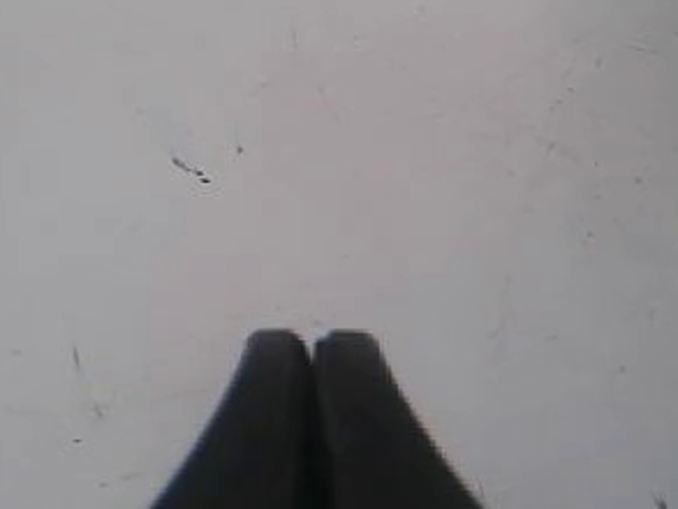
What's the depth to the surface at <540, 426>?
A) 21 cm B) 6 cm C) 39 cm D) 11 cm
A) 21 cm
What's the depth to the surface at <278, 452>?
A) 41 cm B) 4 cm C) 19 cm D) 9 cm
D) 9 cm
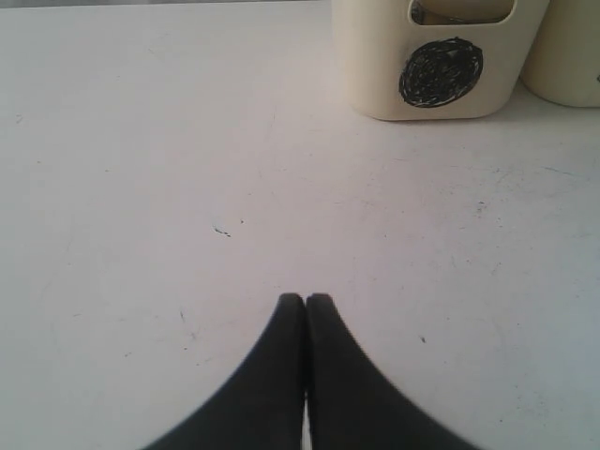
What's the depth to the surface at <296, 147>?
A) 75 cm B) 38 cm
B) 38 cm
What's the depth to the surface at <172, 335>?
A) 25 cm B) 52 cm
A) 25 cm
